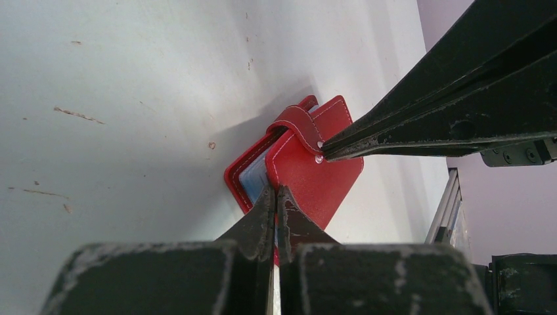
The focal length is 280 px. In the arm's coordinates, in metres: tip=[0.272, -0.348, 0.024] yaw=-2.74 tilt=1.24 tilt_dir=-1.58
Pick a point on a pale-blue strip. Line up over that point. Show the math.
Pale-blue strip: at (253, 179)
Going straight down, the gripper lands at: (252, 193)
Offset right in the image ≈ -0.013 m
Offset up in the image ≈ 0.005 m
Image right, in the arm's axes = (cos(yaw), sin(yaw)) = (cos(-2.74), sin(-2.74)) = (-0.920, -0.391)
Image up, in the arm's axes = (-sin(yaw), cos(yaw)) = (0.391, -0.920)
Move = offset right × image right + offset up × image up = -0.013 × (-0.920, -0.391) + 0.005 × (0.391, -0.920) = (0.014, 0.000) m
Target = tip + move = (0.272, -0.348) + (0.014, 0.000) = (0.286, -0.348) m
Length of the move = √(0.014² + 0.000²) = 0.014 m
Lined up already (within 0.02 m)? 0.014 < 0.02, so yes
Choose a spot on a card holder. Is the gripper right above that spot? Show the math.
Card holder: at (318, 180)
Going straight down, the gripper lands at: (252, 193)
Offset right in the image ≈ 0.032 m
Offset up in the image ≈ 0.008 m
Image right, in the arm's axes = (cos(yaw), sin(yaw)) = (cos(-2.74), sin(-2.74)) = (-0.920, -0.391)
Image up, in the arm's axes = (-sin(yaw), cos(yaw)) = (0.391, -0.920)
Move = offset right × image right + offset up × image up = 0.032 × (-0.920, -0.391) + 0.008 × (0.391, -0.920) = (-0.026, -0.020) m
Target = tip + move = (0.272, -0.348) + (-0.026, -0.020) = (0.246, -0.368) m
Length of the move = √((-0.026)² + (-0.020)²) = 0.033 m
Lined up (within 0.02 m)? 0.033 ≥ 0.02, so no
